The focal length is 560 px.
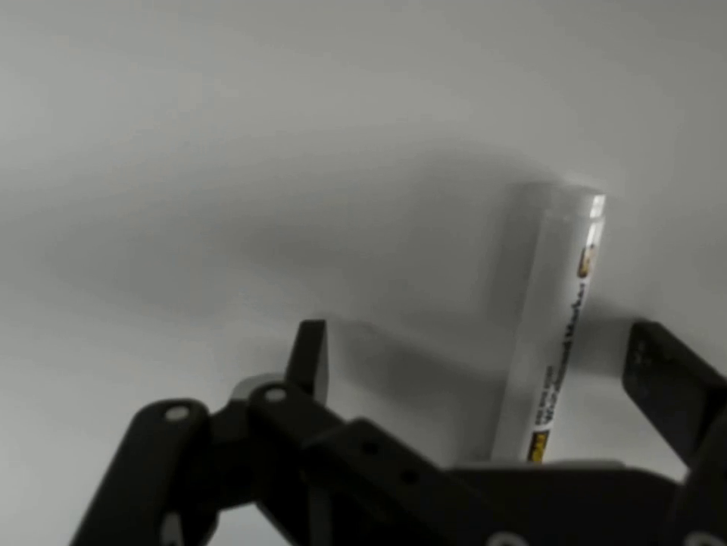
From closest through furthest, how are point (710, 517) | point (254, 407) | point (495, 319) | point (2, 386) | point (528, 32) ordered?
point (710, 517), point (254, 407), point (528, 32), point (495, 319), point (2, 386)

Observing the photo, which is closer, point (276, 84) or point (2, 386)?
point (276, 84)

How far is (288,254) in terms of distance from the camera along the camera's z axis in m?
0.167

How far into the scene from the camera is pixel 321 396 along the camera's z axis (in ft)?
0.465

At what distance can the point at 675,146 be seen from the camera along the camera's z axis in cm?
13.9

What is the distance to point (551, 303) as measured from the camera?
0.497 feet

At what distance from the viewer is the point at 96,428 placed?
7.98 inches

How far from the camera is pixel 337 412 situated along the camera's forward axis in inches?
7.28

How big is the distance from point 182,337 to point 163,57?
0.281ft

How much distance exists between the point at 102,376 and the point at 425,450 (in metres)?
0.114

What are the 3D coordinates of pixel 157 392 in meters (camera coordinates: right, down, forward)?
(-0.071, 0.041, 0.193)

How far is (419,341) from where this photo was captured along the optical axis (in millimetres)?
171

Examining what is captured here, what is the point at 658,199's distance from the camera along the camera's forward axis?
0.145 meters

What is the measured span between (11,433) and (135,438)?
143mm

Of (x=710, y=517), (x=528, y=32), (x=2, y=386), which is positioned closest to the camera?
(x=710, y=517)

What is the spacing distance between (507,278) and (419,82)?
5.9 centimetres

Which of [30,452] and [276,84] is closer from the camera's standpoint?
[276,84]

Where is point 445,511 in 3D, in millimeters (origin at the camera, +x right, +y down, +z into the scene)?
(11, 32, 75)

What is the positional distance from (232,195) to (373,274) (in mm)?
47

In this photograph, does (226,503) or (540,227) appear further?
(540,227)

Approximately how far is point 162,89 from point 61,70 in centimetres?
2.9

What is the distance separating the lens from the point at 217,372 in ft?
0.610

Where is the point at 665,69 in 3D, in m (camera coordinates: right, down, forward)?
(0.073, -0.049, 0.134)
